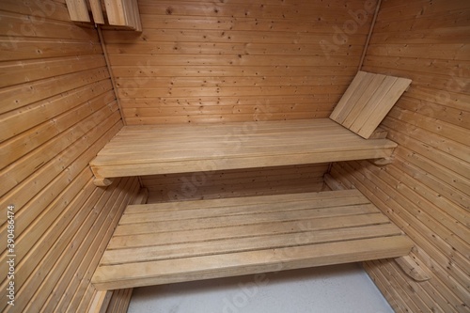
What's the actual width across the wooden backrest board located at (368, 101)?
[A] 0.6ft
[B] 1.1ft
B

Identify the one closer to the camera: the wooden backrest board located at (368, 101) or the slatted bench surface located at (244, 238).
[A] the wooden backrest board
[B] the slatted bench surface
B

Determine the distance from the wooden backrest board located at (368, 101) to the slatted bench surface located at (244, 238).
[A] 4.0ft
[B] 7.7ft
A

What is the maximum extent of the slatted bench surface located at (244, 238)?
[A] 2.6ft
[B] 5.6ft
B

